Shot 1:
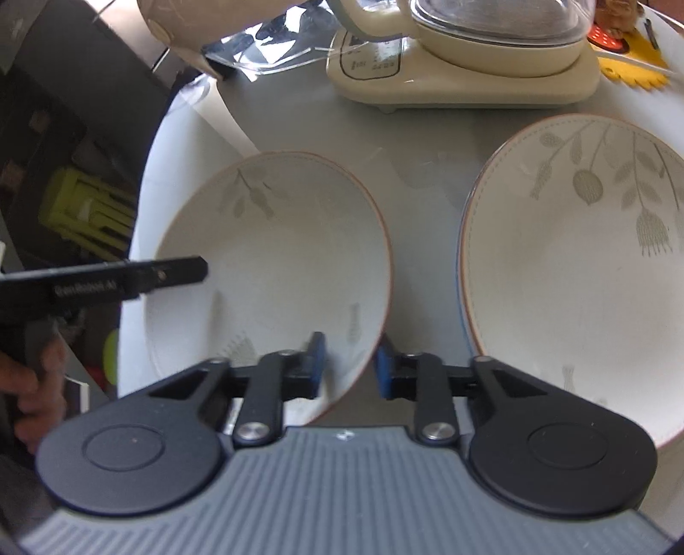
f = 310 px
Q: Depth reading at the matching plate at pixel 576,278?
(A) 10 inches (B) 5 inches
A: B
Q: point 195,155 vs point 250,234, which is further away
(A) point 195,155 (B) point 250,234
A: A
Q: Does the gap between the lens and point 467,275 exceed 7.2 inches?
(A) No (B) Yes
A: A
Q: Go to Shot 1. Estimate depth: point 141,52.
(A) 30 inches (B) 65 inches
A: A
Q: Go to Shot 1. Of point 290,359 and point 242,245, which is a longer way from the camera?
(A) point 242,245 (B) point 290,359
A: A
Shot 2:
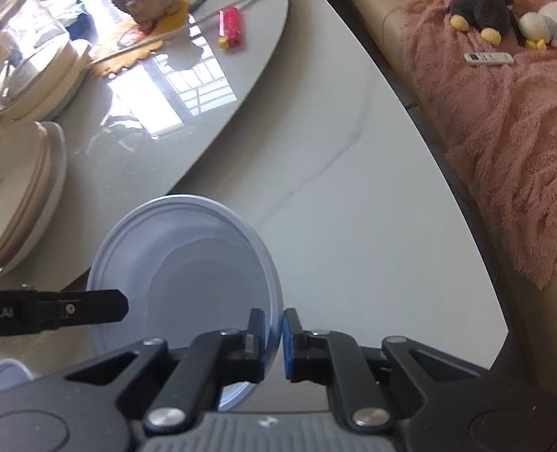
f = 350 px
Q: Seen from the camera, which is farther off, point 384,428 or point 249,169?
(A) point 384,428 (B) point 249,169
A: B
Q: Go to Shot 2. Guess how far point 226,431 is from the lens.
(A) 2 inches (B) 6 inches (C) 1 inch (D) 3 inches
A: A
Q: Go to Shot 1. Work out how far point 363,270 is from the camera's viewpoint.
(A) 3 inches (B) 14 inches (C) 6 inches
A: C
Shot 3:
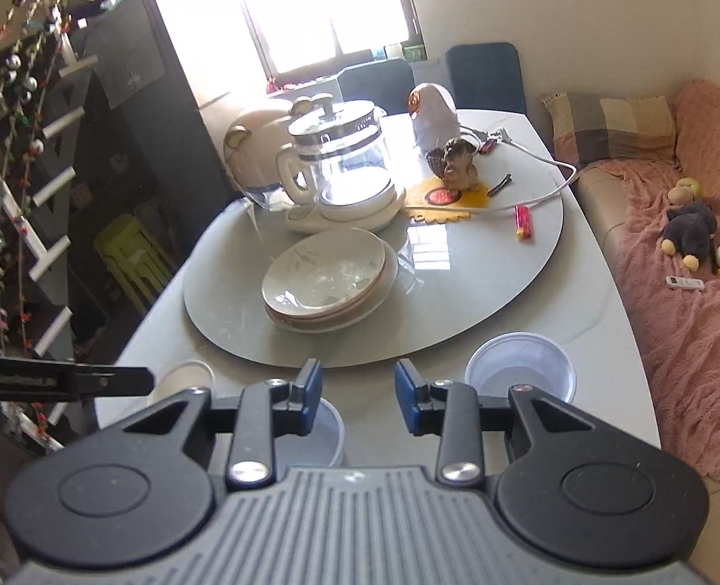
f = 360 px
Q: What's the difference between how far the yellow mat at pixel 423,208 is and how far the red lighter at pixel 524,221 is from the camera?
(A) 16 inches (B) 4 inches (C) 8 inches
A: B
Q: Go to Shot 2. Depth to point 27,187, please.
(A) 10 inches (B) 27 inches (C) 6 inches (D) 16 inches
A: A
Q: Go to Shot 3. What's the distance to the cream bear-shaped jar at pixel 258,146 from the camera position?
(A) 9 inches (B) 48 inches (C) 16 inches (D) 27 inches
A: D
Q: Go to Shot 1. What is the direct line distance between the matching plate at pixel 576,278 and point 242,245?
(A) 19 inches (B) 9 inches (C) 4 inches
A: B
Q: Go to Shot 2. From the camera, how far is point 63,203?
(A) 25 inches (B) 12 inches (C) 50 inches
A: B
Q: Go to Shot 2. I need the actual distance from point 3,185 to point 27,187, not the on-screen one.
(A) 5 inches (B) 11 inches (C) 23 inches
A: A
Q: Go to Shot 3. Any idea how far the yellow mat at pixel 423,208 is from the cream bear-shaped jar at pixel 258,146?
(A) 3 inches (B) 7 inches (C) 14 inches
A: C
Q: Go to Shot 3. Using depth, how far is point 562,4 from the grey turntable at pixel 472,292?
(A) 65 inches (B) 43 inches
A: A
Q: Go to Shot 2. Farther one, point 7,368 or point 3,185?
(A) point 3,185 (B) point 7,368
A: A
